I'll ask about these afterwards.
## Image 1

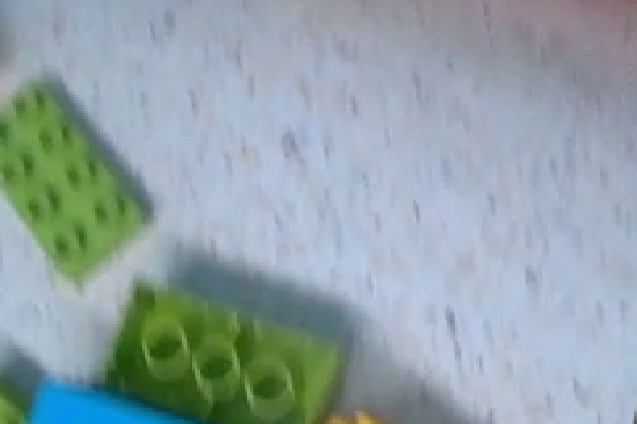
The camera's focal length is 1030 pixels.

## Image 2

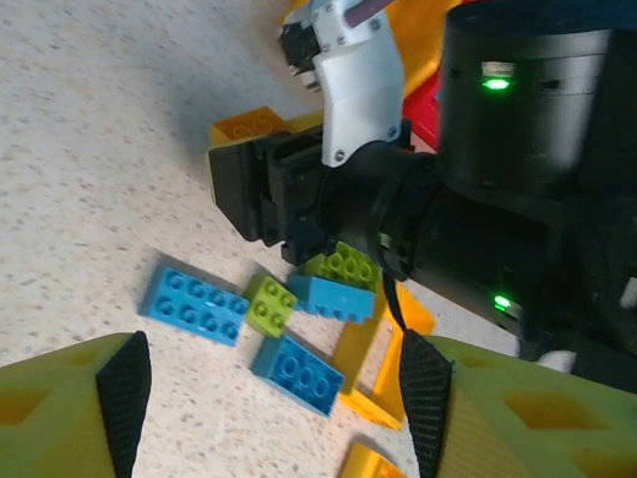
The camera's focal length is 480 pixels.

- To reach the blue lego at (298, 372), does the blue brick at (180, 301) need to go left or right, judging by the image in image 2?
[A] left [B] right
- B
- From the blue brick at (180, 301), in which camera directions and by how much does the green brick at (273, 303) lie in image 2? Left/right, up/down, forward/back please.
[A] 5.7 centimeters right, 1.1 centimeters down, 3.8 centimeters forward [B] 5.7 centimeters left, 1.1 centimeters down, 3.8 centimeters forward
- A
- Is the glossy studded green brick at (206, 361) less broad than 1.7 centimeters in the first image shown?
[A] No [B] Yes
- A
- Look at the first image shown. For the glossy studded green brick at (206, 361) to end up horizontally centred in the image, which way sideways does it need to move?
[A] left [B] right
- B
